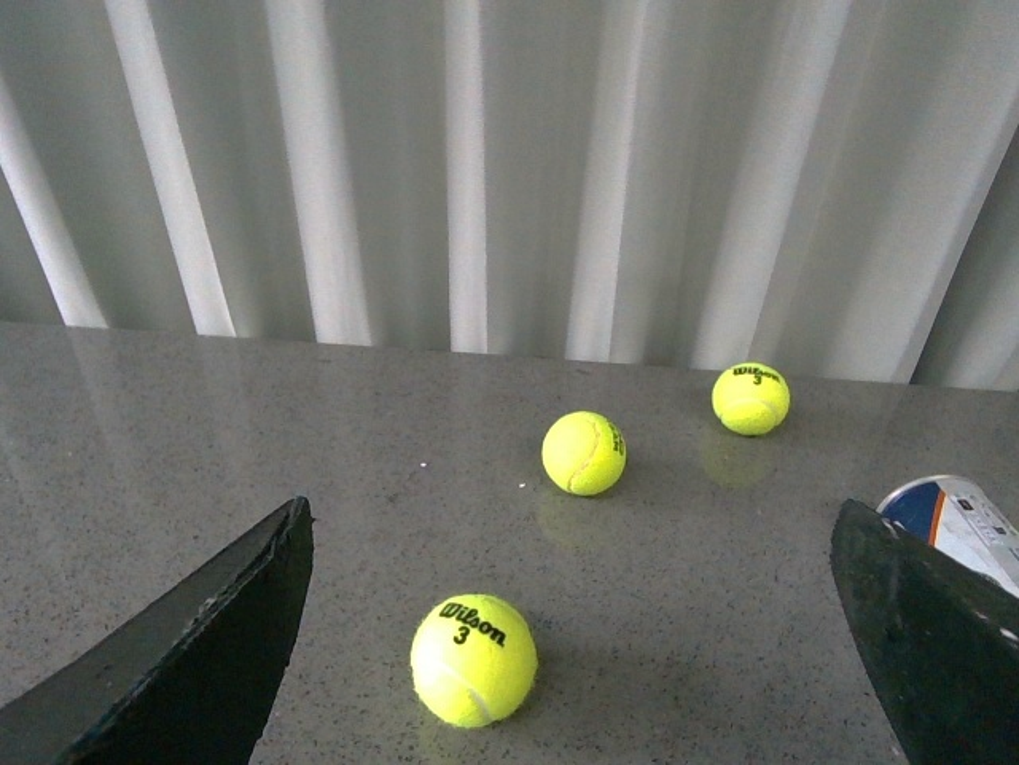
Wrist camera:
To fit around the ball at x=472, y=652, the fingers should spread 2.6 inches.
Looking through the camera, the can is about 14.2 inches away.
